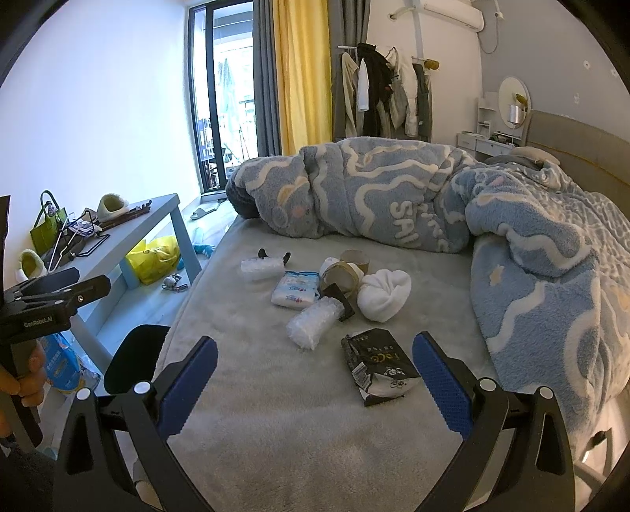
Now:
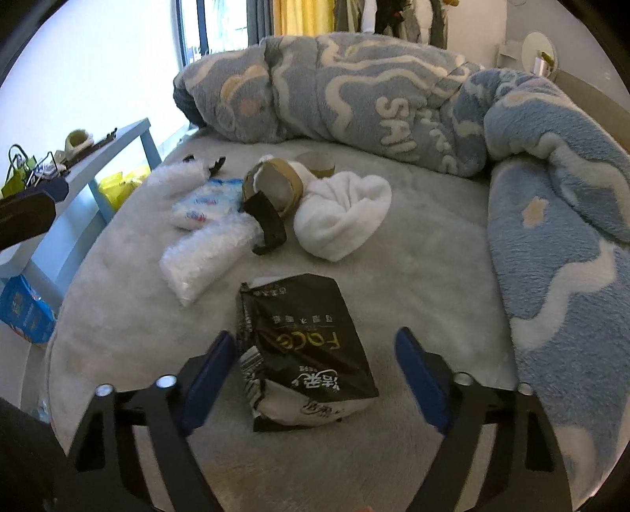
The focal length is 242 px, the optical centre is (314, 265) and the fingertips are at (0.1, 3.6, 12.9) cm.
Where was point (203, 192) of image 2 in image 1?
[290, 282]
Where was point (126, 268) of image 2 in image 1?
[244, 332]
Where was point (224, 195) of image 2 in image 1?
[307, 285]
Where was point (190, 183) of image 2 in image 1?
[275, 274]
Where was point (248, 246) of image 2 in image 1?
[337, 316]
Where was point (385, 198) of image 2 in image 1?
[408, 284]
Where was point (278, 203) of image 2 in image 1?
[345, 289]
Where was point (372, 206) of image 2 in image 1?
[402, 290]
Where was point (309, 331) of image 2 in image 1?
[385, 353]
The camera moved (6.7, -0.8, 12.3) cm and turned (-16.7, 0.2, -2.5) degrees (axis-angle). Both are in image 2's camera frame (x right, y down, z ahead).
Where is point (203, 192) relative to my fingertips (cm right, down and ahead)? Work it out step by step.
In image 1: (290, 282)
Lens distortion: too large to triangulate
Estimated depth ≈ 19.3 cm
Right of the camera ≈ -9.9 cm
Down from the camera ≈ -6.5 cm
Offset = (right, down, depth) − fingertips = (-9.9, -6.5, 19.3) − (0.1, 3.6, 12.9) = (-10.0, -10.1, 6.4) cm
Is that point where the fingertips would close? no
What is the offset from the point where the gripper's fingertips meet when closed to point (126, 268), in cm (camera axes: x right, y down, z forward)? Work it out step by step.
In image 1: (244, 332)
Lens distortion: too large to triangulate
Estimated depth ≈ 15.4 cm
Right of the camera ≈ -15.3 cm
Down from the camera ≈ 0.2 cm
Offset = (right, down, depth) − fingertips = (-15.3, 0.2, 15.4) − (0.1, 3.6, 12.9) = (-15.4, -3.4, 2.5) cm
Is that point where the fingertips would close? no
